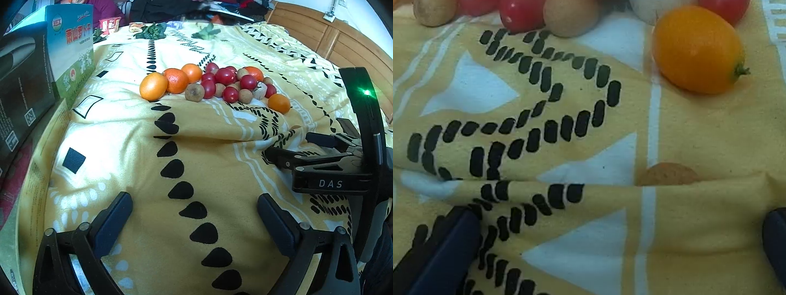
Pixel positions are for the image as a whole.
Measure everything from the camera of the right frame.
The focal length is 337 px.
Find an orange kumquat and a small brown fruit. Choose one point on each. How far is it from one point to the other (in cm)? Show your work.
Orange kumquat: at (698, 48), depth ≈ 11.3 cm
Small brown fruit: at (667, 176), depth ≈ 10.1 cm
Offset in the image plane ≈ 4.4 cm
Depth offset = 11.3 - 10.1 = 1.2 cm
Total distance = √(offset in the image plane² + depth offset²) = √(4.4² + 1.2²) = 4.6 cm
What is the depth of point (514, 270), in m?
0.087
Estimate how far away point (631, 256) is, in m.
0.089
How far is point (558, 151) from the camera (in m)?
0.104
